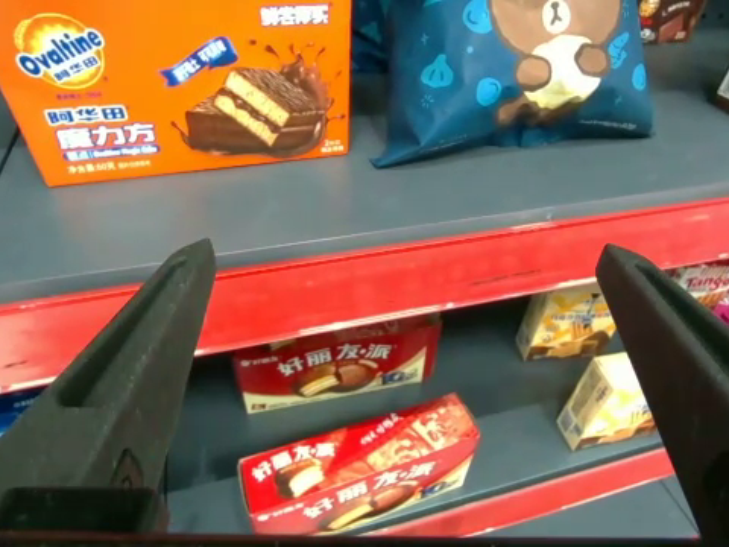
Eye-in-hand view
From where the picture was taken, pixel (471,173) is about 306 millimetres away.
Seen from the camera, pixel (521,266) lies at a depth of 284 millimetres.
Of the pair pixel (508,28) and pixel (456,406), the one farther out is pixel (456,406).
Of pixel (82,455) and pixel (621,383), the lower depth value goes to pixel (82,455).
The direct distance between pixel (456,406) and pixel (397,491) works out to 107 millimetres.
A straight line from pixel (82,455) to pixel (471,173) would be 274 millimetres long.
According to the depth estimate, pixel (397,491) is 514 millimetres from the camera.
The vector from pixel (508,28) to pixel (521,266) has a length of 135 millimetres.
